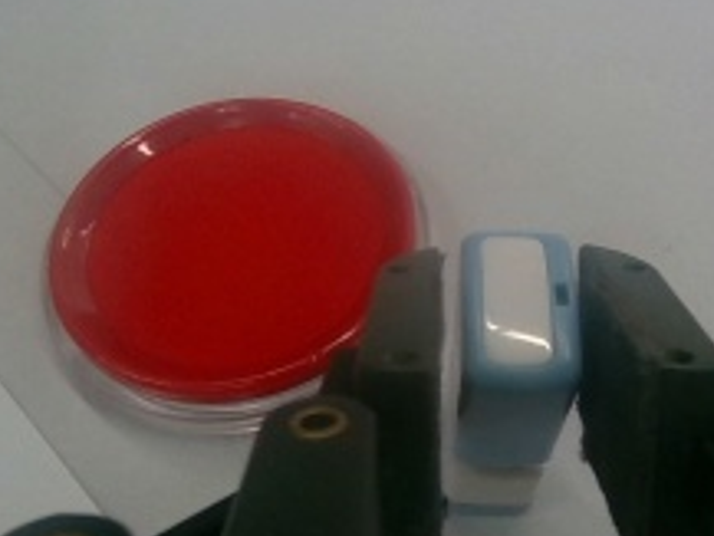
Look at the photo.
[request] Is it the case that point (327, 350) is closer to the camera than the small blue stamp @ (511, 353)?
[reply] no
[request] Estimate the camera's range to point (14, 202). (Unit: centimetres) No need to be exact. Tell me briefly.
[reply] The range from the camera to point (14, 202) is 18cm.
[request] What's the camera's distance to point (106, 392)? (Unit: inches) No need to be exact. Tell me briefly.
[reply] Point (106, 392) sits 6in from the camera.
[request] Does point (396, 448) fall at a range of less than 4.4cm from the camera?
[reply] no
